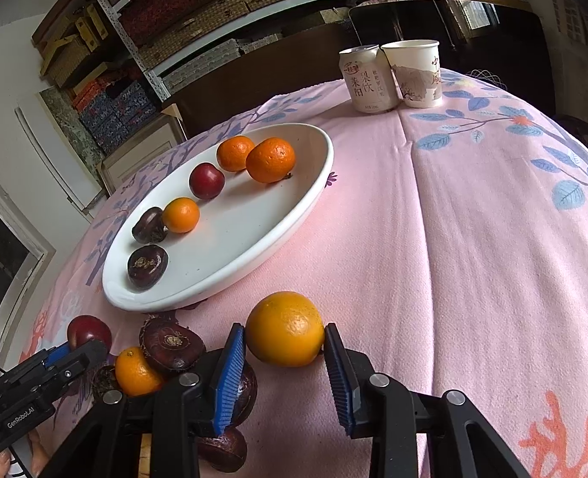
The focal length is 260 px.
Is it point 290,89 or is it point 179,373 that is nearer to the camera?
point 179,373

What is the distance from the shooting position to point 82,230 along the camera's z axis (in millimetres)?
1118

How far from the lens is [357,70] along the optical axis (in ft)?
0.875

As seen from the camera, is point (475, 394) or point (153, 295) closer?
point (475, 394)

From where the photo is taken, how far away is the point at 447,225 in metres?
0.144

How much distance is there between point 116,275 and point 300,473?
23.4 cm

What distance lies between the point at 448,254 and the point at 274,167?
155 mm

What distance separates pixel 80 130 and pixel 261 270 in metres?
1.726

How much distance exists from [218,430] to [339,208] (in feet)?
0.552

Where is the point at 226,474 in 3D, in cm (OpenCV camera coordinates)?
(-3.3, 11.7, 8.8)

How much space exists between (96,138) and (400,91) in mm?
1679

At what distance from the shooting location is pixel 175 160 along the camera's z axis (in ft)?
1.653

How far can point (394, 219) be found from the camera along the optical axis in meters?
0.166

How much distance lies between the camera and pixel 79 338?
0.136 meters

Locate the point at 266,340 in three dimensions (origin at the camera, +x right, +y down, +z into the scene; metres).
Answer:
(-0.011, 0.043, 0.105)

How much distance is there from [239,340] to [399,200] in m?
0.142

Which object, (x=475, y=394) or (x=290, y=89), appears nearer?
(x=475, y=394)

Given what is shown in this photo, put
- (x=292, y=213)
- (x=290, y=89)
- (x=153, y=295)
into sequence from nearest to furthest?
1. (x=292, y=213)
2. (x=153, y=295)
3. (x=290, y=89)

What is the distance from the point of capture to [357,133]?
27.5cm

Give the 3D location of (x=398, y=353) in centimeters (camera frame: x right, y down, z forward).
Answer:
(4.9, 5.2, 10.7)

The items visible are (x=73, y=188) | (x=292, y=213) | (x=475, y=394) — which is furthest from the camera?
(x=73, y=188)

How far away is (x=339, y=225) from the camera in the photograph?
18.3 cm

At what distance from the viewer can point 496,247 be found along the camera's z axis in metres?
0.117
